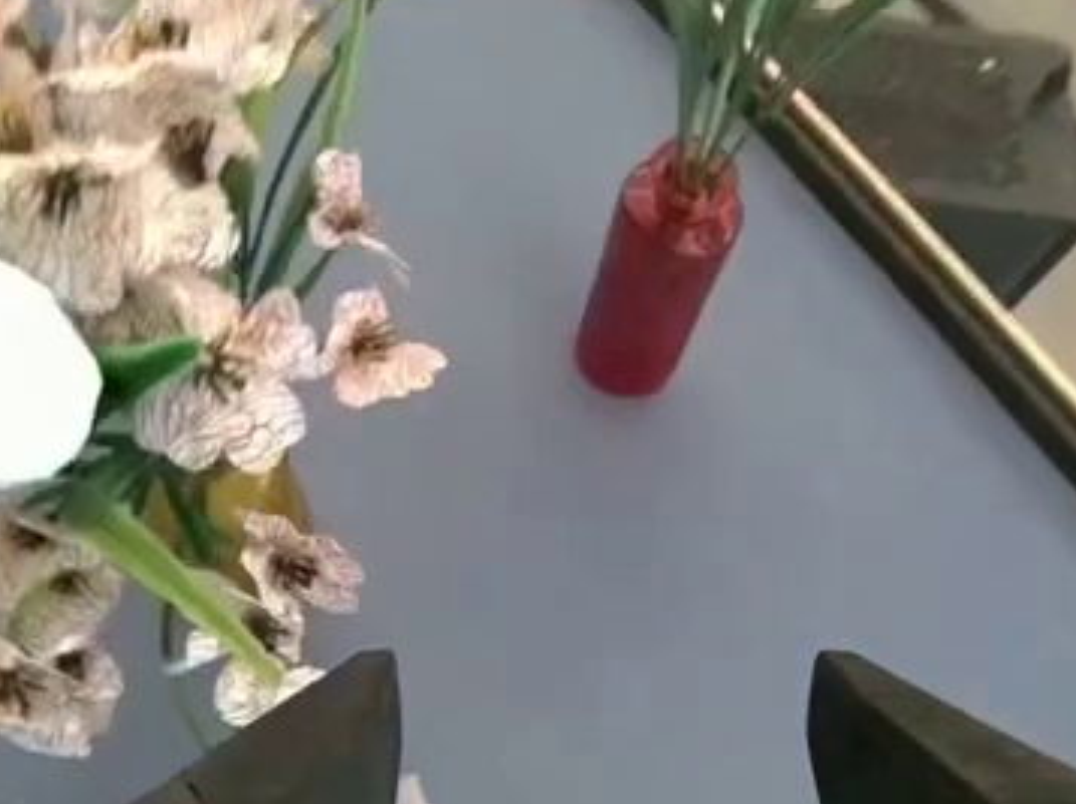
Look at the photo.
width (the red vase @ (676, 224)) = 4.7 centimetres.
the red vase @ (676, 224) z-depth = 38.8 centimetres.
